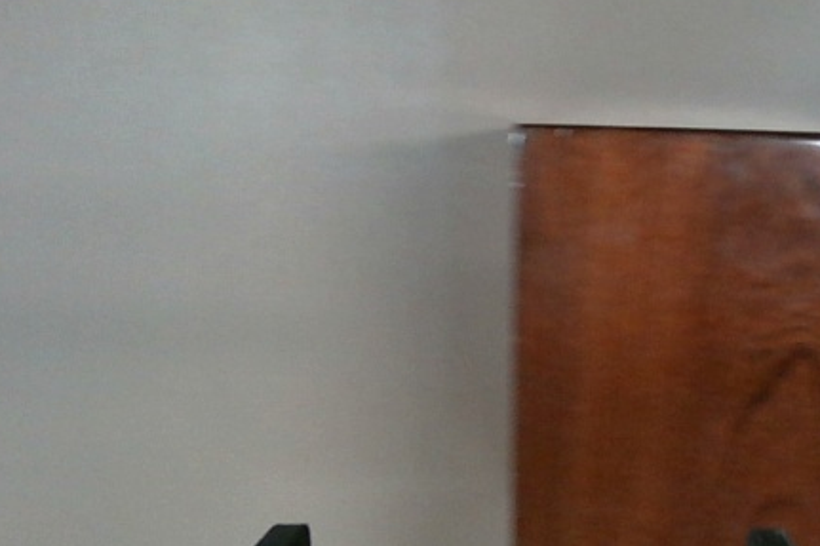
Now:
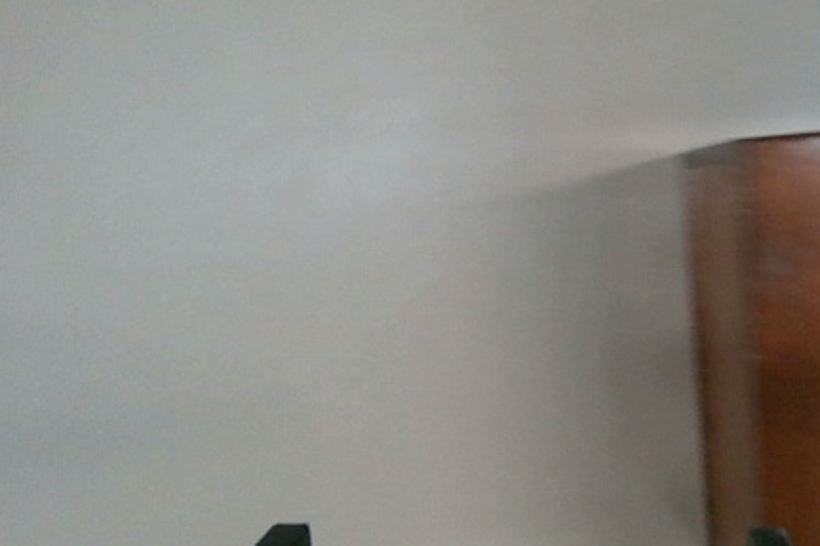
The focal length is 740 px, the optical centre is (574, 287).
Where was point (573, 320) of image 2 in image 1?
[414, 279]
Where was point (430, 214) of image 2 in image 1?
[280, 158]
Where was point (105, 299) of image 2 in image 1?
out of view
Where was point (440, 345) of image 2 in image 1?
[281, 289]
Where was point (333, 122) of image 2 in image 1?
[187, 54]
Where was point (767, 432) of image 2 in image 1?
[525, 413]
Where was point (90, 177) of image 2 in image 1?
out of view
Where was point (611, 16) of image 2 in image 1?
out of view
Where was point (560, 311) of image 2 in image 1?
[402, 268]
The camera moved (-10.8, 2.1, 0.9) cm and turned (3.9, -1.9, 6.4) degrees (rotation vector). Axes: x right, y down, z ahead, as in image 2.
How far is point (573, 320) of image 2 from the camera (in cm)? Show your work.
Same point in image 1: (414, 279)
Lens distortion: small
Corrected for the turn = (414, 279) rotated by (-3.9, 1.9, -6.4) degrees = (442, 346)
Parallax in x = 442 - 573 = -131 px
Pixels from centre = 442 - 574 = -132 px
Depth = (focal length · move right - pixels from centre · move ahead) / parallax = (740 · (-10.8) - (-132) · 0.9) / (-131) = (-7992 - (-118.8)) / (-131) = -7873.2 / (-131) = 60.1 cm
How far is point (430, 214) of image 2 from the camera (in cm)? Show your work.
Same point in image 1: (280, 158)
Lens distortion: small
Corrected for the turn = (280, 158) rotated by (-3.9, 1.9, -6.4) degrees = (301, 242)
Parallax in x = 301 - 430 = -129 px
Pixels from centre = 301 - 574 = -273 px
Depth = (focal length · move right - pixels from centre · move ahead) / parallax = (740 · (-10.8) - (-273) · 0.9) / (-129) = (-7992 - (-245.7)) / (-129) = -7746.3 / (-129) = 60.0 cm
